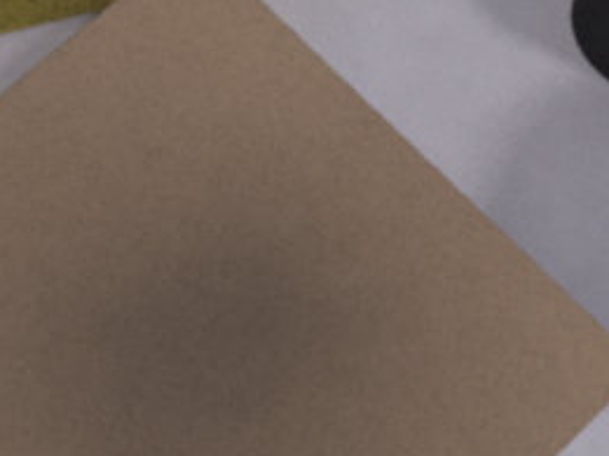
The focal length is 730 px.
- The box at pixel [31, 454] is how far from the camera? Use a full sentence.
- The box at pixel [31, 454] appears at a camera distance of 128 mm.
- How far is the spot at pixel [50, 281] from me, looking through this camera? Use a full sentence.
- In this image, the depth of the spot at pixel [50, 281] is roughly 139 mm.
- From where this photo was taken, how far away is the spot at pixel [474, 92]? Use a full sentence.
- Seen from the camera, the spot at pixel [474, 92] lies at a depth of 230 mm.
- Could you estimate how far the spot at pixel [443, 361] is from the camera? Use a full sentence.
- The image puts the spot at pixel [443, 361] at a depth of 161 mm.
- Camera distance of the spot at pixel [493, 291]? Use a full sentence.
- The range from the camera to the spot at pixel [493, 291] is 168 mm.
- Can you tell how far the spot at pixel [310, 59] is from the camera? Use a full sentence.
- The estimated depth of the spot at pixel [310, 59] from the camera is 171 mm.
